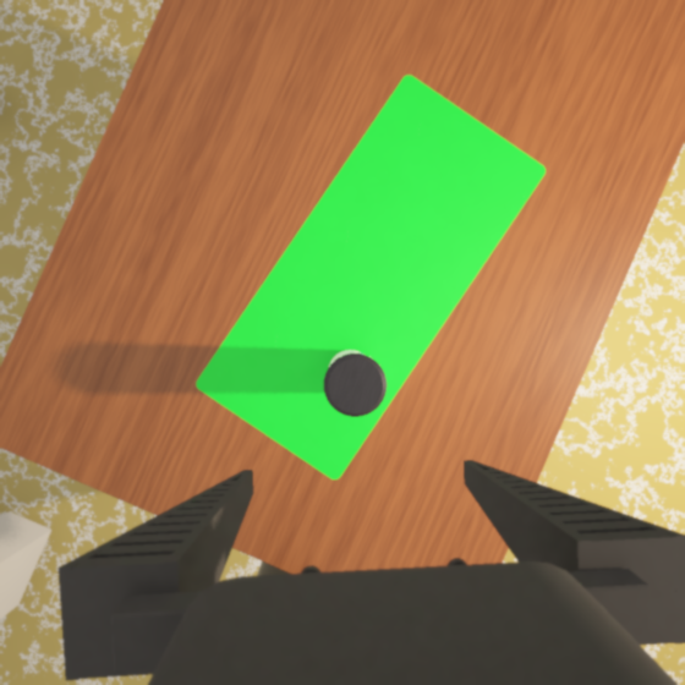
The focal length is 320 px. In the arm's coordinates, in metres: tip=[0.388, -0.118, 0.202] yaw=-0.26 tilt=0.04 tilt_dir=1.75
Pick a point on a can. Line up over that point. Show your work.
Can: at (355, 384)
Where the gripper would land: (347, 393)
Offset right in the image ≈ 0.005 m
Offset up in the image ≈ 0.028 m
Image right, in the arm's axes = (cos(yaw), sin(yaw)) = (cos(-0.26), sin(-0.26)) = (0.966, -0.257)
Image up, in the arm's axes = (-sin(yaw), cos(yaw)) = (0.257, 0.966)
Move = offset right × image right + offset up × image up = 0.005 × (0.966, -0.257) + 0.028 × (0.257, 0.966) = (0.012, 0.026) m
Target = tip + move = (0.388, -0.118) + (0.012, 0.026) = (0.400, -0.092) m
Length of the move = √(0.012² + 0.026²) = 0.029 m
Lined up already (within 0.02 m)? 0.029 ≥ 0.02, so no
